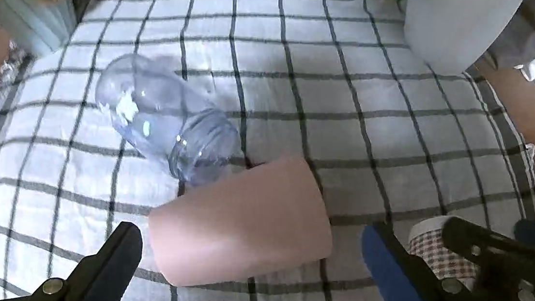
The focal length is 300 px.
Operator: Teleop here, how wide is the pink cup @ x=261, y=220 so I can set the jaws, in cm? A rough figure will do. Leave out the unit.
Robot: 6
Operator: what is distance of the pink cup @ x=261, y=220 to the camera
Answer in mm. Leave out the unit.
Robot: 165
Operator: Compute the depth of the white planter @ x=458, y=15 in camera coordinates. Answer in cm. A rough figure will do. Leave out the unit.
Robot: 24
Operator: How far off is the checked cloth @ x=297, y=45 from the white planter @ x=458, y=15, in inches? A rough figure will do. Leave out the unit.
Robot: 8
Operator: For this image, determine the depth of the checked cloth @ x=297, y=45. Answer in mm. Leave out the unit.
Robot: 330
